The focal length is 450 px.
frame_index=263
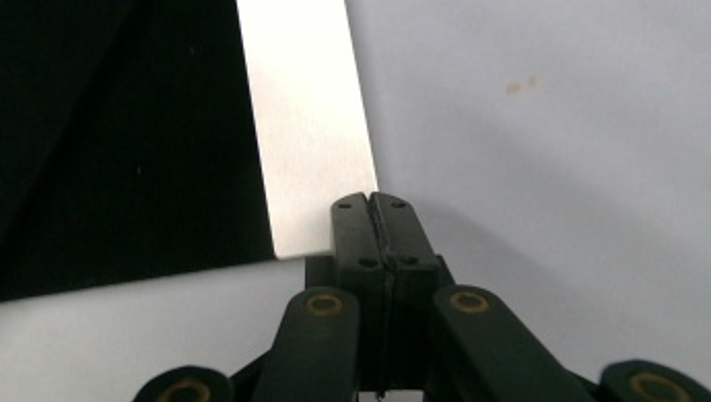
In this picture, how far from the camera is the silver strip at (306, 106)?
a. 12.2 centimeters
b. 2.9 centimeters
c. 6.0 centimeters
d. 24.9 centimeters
a.

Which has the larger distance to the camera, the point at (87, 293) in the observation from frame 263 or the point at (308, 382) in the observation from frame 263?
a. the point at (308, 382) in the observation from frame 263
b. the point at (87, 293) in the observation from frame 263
b.

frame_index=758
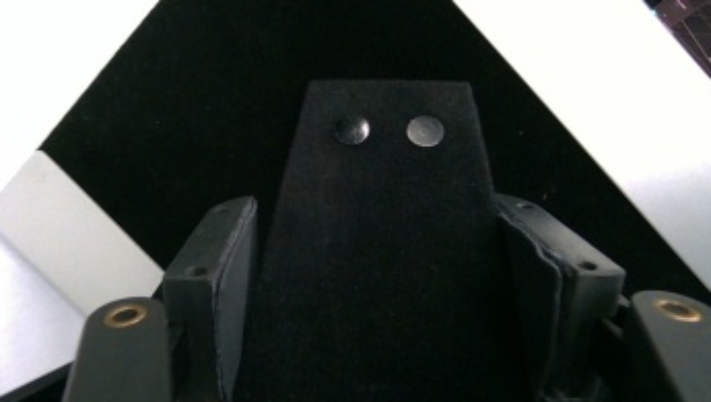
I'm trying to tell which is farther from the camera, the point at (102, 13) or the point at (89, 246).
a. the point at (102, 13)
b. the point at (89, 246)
a.

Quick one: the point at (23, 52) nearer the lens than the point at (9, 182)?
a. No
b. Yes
a.

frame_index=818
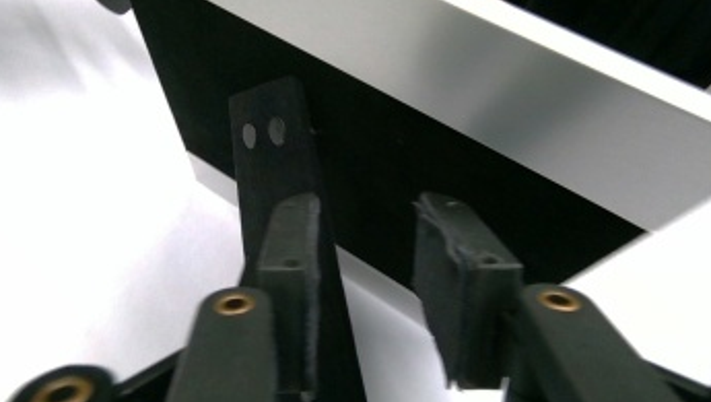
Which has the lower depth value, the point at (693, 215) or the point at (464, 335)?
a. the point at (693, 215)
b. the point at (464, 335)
b.

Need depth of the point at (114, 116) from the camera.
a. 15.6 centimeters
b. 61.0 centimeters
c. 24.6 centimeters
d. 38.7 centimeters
c.

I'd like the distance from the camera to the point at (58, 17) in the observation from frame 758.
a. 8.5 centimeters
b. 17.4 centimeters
b.

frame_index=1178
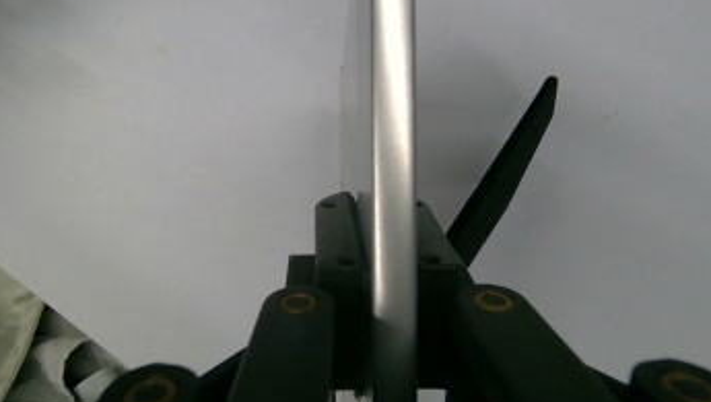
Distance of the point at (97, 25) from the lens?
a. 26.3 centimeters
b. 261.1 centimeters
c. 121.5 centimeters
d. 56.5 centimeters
a.

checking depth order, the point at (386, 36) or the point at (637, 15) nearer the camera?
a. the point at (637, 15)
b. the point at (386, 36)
b.

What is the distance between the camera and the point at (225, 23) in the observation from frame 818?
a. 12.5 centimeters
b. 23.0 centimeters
a.

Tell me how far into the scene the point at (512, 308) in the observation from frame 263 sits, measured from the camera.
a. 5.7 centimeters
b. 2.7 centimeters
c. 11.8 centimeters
c.

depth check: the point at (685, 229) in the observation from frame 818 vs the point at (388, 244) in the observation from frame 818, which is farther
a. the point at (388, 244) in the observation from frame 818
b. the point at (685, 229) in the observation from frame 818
b.

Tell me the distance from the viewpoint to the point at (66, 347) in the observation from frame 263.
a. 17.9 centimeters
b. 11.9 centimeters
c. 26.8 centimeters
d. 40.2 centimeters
b.

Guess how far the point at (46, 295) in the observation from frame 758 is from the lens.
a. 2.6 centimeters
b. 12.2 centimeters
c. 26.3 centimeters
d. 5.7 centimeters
b.

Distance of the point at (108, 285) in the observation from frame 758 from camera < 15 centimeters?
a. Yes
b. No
a.

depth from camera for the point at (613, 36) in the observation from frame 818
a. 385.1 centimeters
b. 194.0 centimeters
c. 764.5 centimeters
b.

